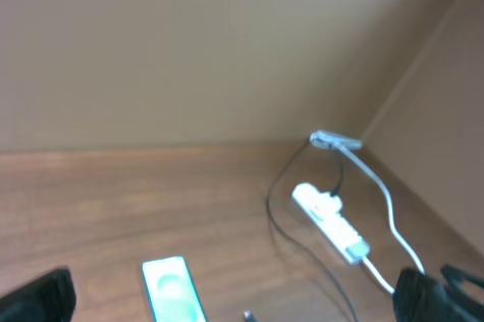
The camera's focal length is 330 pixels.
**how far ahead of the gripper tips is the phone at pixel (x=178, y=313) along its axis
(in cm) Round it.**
26 cm

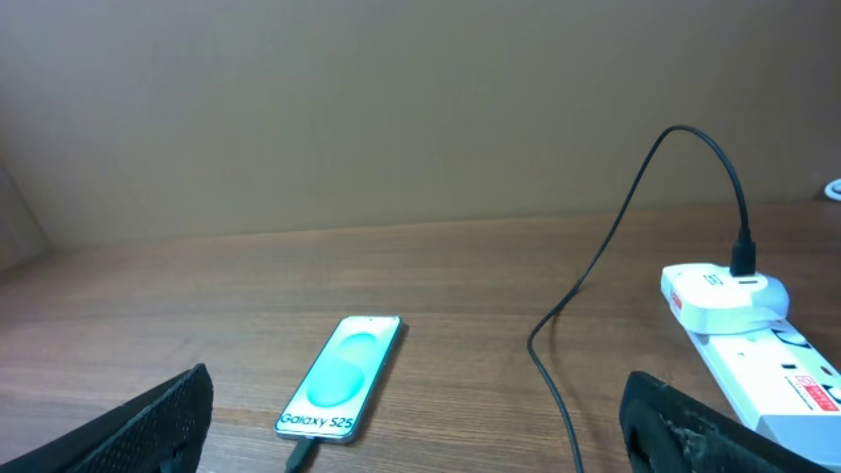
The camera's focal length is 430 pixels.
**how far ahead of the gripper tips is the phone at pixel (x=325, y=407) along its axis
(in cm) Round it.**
18 cm

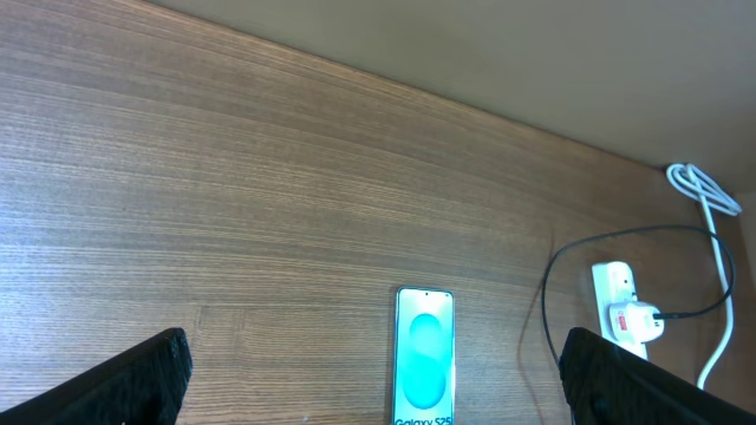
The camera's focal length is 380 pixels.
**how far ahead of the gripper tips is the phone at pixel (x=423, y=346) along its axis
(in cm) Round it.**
23 cm

